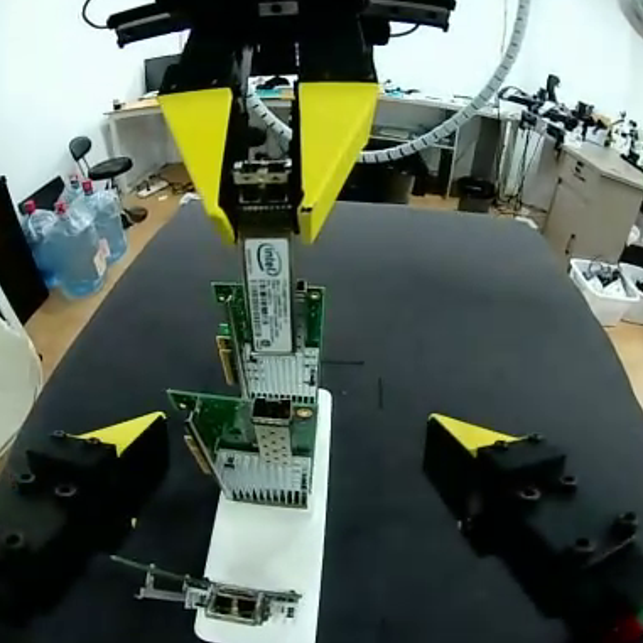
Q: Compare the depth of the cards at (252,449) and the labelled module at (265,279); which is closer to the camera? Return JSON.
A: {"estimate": "labelled module"}
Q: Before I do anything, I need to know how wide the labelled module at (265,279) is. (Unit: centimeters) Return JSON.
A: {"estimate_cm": 1.4}
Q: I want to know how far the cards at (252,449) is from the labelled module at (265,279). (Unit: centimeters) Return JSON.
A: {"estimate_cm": 9.9}
